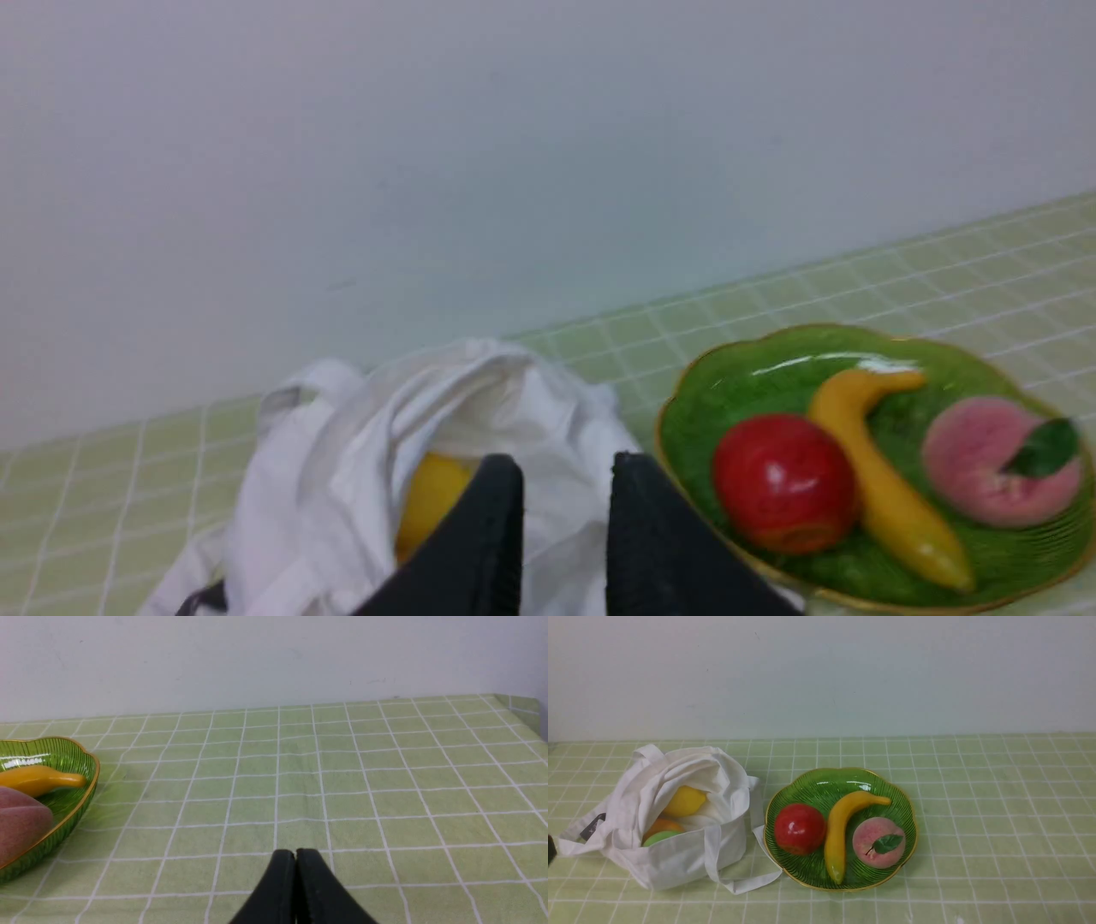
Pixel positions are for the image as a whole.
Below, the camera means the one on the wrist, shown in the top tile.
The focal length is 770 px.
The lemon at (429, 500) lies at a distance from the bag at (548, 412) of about 3.3 inches.
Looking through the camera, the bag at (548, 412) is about 17.6 inches away.
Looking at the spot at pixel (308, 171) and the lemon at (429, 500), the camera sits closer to the lemon at (429, 500).
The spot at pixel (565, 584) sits 14.7 inches from the camera.
